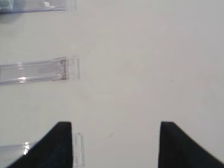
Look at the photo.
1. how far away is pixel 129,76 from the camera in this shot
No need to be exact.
Close to 16 inches.
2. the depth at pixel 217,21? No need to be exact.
The depth is 18 inches.
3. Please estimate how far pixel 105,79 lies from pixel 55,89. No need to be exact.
The distance is about 3 inches.
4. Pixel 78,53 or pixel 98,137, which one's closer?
Going with pixel 98,137.
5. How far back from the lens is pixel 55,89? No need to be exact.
Roughly 15 inches from the viewpoint.
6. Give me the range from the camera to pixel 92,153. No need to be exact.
The depth is 13 inches.
